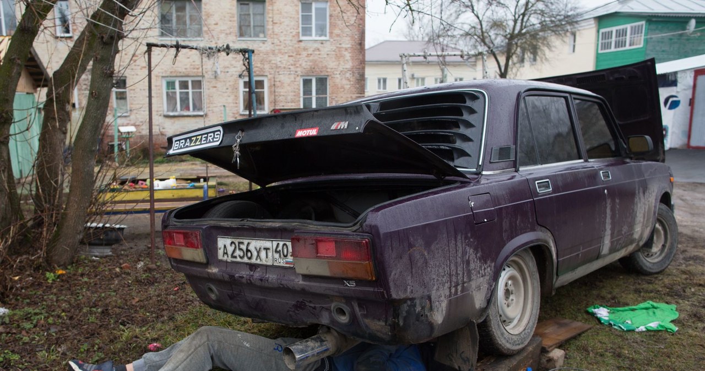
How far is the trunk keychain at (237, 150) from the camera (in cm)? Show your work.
Edge pixels: (242, 130), (237, 168)
Actual span ≈ 19.8 cm
Span in the image = √((242 − 237)² + (168 − 130)²) = 38 px
Focal length ≈ 500 px
Depth = focal length × actual span / span in the image = 500 × 19.8 / 38 = 260.5 cm
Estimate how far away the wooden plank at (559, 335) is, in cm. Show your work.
Edge pixels: (544, 350), (590, 325)
Actual span ≈ 35.1 cm
Span in the image = √((590 − 544)² + (350 − 325)²) = 52 px
Depth = focal length × actual span / span in the image = 500 × 35.1 / 52 = 337.5 cm
